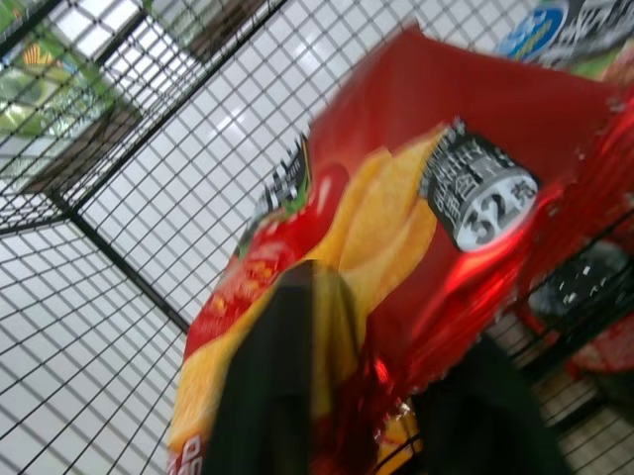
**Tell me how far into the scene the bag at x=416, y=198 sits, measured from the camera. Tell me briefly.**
The camera is 3.0 inches from the bag at x=416, y=198.

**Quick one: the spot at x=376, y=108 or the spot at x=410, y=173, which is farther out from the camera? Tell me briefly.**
The spot at x=376, y=108, it's more distant.

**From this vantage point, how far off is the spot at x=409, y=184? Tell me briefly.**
3.1 inches or so.

